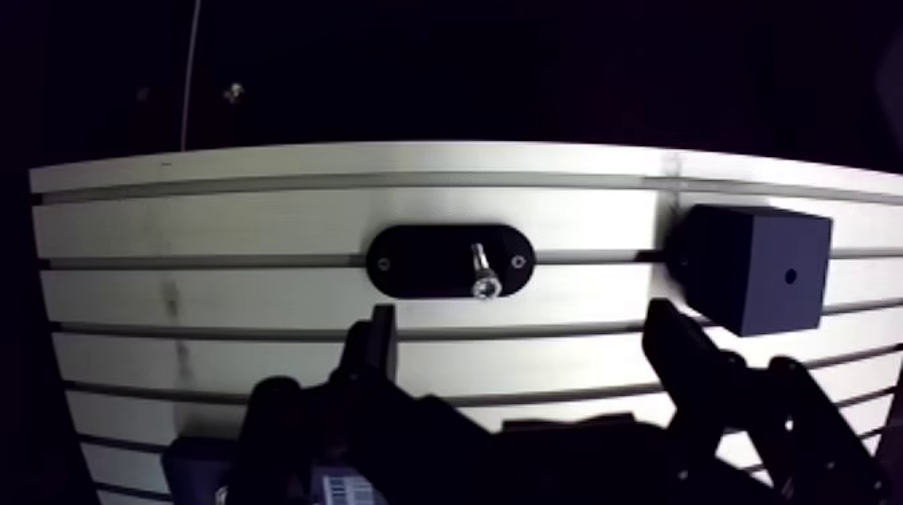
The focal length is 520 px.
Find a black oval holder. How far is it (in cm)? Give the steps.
Pixel: (421, 253)
Opposite edges: (366, 261), (535, 261)
Apparent size = 535 - 366 = 169 px
Real size ≈ 10.5 cm
Distance from the camera = focal length · real size / apparent size = 520 · 10.5 / 169 = 32.3 cm
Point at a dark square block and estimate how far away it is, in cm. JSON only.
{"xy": [747, 253], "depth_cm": 26.3}
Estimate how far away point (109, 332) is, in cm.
33.0
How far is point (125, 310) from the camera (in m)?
0.323
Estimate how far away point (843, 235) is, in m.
0.336
